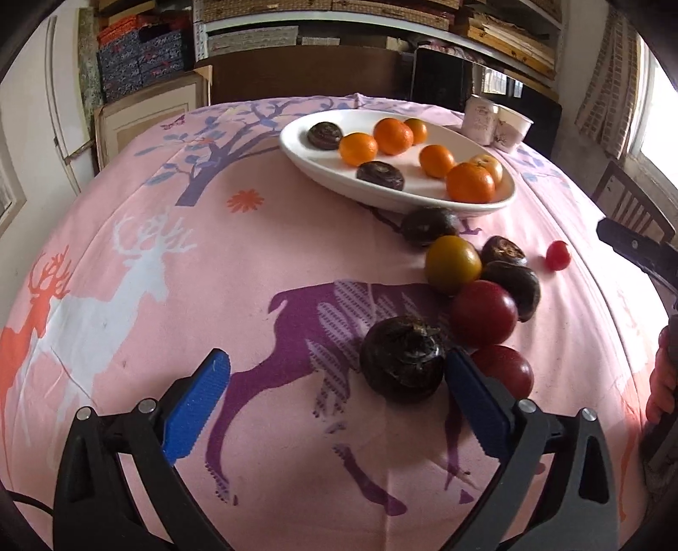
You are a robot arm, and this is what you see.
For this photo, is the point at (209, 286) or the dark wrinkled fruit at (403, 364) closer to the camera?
The dark wrinkled fruit at (403, 364)

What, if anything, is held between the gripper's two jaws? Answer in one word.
Nothing

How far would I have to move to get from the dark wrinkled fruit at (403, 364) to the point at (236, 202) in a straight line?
Approx. 7.2 inches

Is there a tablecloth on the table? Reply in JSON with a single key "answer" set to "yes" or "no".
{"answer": "yes"}

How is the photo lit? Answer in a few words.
Daylight from a window on the right

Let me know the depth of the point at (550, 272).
Approx. 7.1 inches

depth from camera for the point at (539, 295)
Approx. 4.8 inches

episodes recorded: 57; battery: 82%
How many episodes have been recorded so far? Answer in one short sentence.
So far, 57 episodes have been recorded.

